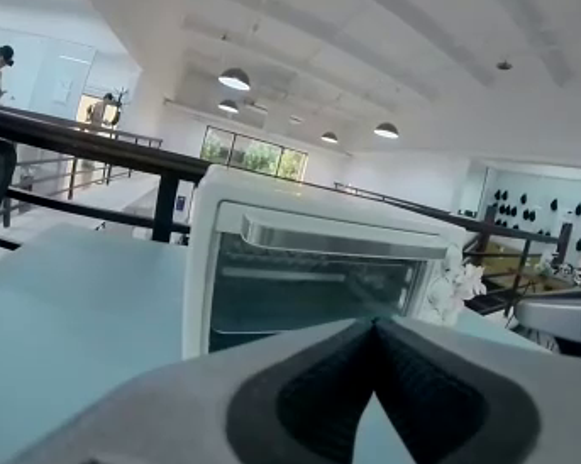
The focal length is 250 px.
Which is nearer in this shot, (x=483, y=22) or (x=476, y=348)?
(x=476, y=348)

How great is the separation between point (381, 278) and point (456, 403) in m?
0.435

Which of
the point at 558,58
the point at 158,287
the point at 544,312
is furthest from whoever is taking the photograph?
the point at 558,58

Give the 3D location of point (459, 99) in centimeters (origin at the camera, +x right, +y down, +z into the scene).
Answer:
(326.6, -267.9, 387.9)

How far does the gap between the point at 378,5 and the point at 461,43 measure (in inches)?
54.90

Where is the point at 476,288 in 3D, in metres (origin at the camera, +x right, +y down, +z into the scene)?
(0.437, 0.156, 0.508)

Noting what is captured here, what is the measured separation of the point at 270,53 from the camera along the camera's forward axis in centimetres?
430.6

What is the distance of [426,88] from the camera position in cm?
410.6

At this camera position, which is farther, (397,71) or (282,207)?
(397,71)

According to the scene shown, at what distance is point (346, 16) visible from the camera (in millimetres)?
2987

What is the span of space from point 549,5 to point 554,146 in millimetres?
2233

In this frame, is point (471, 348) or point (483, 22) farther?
point (483, 22)

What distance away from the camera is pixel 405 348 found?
0.278 ft

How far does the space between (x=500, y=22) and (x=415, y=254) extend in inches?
154.56

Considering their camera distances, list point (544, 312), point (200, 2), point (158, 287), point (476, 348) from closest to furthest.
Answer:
point (476, 348) < point (544, 312) < point (158, 287) < point (200, 2)

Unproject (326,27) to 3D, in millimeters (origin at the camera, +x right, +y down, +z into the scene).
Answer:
(370, -3292, 3383)

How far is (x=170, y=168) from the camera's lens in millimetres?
780

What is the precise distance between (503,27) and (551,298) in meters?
4.032

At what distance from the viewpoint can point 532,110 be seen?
103.37 inches

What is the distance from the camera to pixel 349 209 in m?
0.303

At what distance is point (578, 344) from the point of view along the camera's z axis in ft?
0.381

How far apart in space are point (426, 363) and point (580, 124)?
15.869 ft

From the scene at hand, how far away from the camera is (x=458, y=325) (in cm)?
57.5
